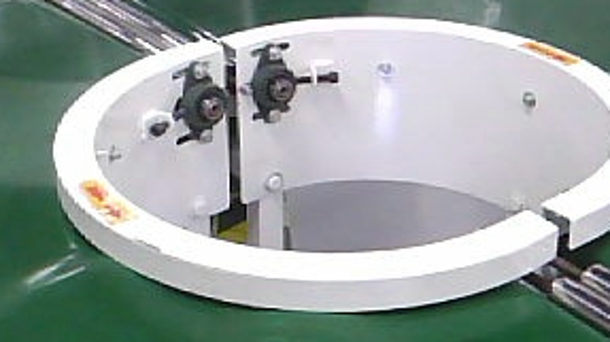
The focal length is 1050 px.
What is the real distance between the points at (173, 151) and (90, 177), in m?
0.293
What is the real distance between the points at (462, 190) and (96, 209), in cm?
62.0
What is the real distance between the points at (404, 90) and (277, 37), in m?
0.189
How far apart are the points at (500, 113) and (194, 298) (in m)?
0.597
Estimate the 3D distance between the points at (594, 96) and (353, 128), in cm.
35.2
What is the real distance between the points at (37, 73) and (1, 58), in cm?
8.3
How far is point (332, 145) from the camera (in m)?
1.437
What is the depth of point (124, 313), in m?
0.875
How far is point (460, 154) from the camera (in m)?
1.410
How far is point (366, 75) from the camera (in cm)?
140.1
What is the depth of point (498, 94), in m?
1.336
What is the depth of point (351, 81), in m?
1.399
